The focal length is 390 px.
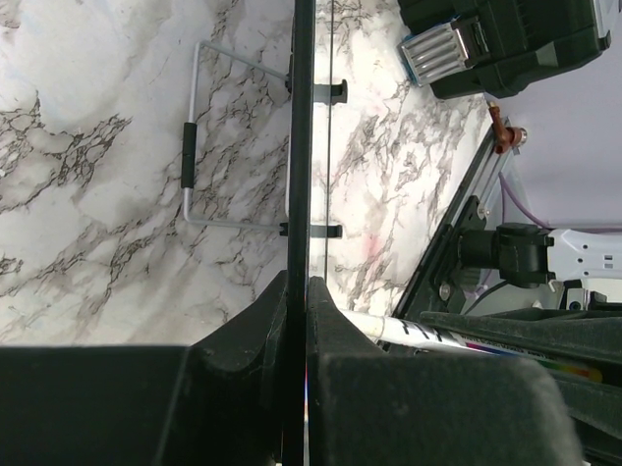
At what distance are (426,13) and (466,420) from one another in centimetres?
57.0

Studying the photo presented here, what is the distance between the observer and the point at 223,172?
34.3cm

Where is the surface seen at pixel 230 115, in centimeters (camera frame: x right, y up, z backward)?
(-7.2, 10.6, -34.7)

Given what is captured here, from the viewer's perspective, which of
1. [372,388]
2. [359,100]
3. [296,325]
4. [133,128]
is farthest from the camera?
[359,100]

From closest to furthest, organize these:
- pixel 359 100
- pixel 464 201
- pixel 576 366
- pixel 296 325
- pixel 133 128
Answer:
pixel 296 325 < pixel 576 366 < pixel 133 128 < pixel 359 100 < pixel 464 201

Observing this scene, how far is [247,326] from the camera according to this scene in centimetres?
9.2

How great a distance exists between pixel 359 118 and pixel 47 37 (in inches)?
12.43

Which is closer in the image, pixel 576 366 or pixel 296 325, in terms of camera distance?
pixel 296 325

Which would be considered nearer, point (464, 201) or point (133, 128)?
point (133, 128)

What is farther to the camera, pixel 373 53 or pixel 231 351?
pixel 373 53

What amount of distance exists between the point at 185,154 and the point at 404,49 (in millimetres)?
351

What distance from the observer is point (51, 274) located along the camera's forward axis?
256 mm

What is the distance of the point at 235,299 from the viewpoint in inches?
13.89

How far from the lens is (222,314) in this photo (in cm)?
34.3

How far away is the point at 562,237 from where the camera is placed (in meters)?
0.505

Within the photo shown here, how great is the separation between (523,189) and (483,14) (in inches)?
19.78

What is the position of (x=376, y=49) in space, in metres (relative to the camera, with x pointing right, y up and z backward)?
(0.084, 0.234, -0.490)

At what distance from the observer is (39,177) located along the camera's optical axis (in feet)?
0.824

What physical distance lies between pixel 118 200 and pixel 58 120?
64 mm

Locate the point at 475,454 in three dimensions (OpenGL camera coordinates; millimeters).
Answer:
(13, -17, -29)

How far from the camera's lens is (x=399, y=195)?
52.6 centimetres

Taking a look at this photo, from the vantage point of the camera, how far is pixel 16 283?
243 mm

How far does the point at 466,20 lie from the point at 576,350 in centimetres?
44.5
